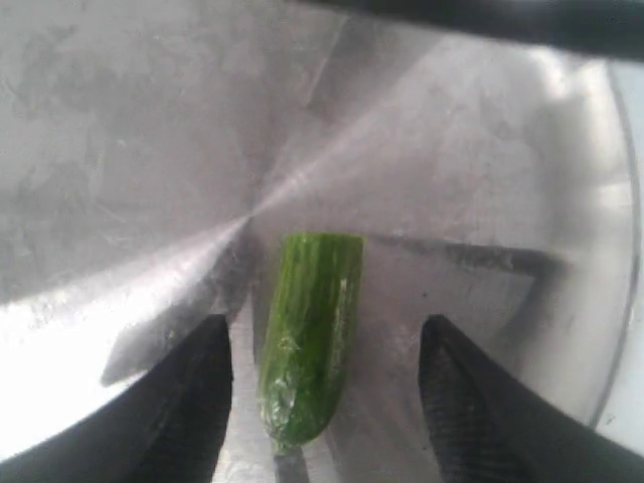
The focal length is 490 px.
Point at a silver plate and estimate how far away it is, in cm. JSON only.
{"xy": [179, 133], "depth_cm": 15.7}
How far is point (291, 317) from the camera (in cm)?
14.2
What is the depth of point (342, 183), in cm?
16.5
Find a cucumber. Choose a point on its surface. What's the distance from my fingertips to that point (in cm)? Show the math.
Where the fingertips would meet: pixel (327, 350), depth ≈ 12.0 cm
Cucumber: pixel (314, 307), depth ≈ 14.1 cm
Ahead = object depth - fingertip depth = 14.1 - 12.0 = 2.1 cm
Right of the fingertips ≈ -0.3 cm
Down from the fingertips ≈ -0.7 cm
Straight-line distance = √(ahead² + right² + down²) = √(2.1² + (-0.3)² + (-0.7)²) = 2.2 cm
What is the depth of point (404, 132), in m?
0.17
